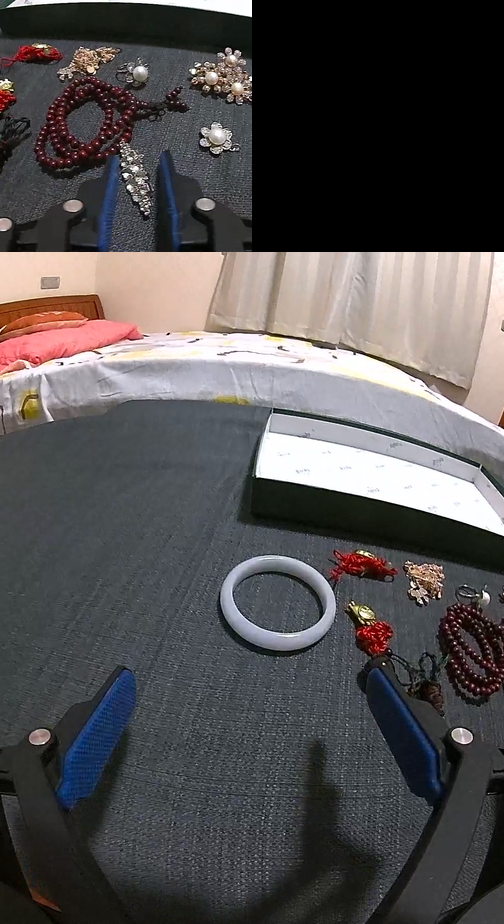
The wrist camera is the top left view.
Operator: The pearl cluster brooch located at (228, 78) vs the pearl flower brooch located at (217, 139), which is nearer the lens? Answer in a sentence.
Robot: The pearl flower brooch is in front.
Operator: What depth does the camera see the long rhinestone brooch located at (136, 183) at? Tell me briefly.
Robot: 12.0 cm from the camera.
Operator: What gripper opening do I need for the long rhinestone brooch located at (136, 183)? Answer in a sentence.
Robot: My estimate is 1.3 cm.
